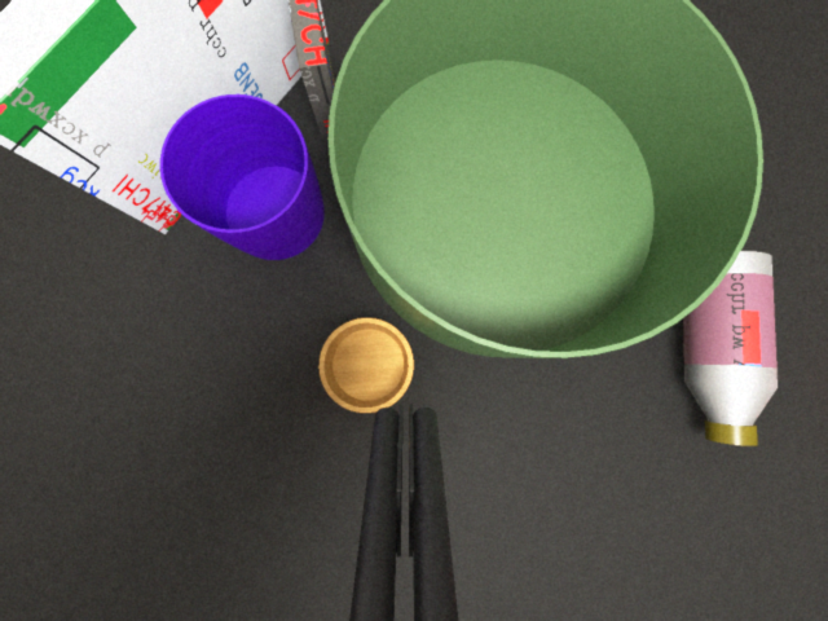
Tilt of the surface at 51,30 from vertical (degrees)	90°
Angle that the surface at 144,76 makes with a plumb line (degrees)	0°
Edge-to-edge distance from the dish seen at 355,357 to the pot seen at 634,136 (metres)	0.011 m
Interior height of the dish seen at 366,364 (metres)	0.023 m
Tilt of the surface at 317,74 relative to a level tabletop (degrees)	90°
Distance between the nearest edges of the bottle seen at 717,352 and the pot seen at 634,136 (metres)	0.019 m
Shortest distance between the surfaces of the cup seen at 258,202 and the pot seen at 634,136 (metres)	0.015 m
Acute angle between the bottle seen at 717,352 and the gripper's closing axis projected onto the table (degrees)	87°
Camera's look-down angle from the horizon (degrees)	83°
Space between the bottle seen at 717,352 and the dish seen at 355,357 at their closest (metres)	0.202 m
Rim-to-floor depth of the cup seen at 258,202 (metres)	0.084 m
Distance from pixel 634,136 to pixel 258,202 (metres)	0.307 m
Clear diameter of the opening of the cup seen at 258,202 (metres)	0.082 m
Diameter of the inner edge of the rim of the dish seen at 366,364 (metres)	0.059 m
